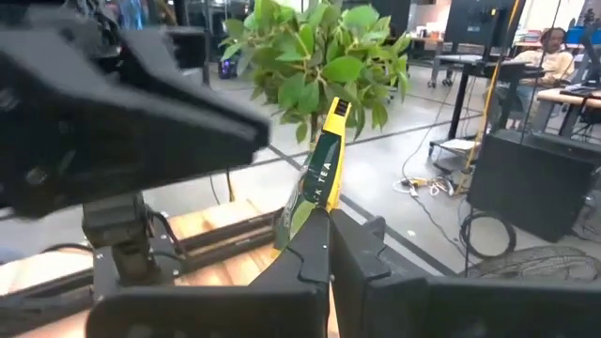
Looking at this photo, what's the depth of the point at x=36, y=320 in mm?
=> That's 428 millimeters.
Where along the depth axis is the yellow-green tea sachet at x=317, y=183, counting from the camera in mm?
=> Looks like 119 millimeters.
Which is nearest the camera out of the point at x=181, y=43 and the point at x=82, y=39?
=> It's the point at x=82, y=39.
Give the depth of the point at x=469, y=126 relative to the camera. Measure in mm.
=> It's roughly 3519 millimeters from the lens.
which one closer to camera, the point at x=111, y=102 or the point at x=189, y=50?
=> The point at x=111, y=102, by the look of it.
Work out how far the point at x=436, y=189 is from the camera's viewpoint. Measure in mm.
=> The camera is 2544 millimeters from the point at x=436, y=189.
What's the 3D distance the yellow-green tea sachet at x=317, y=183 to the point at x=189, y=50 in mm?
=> 131 millimeters or so.
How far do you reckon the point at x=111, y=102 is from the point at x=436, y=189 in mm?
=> Just about 2741 millimeters.
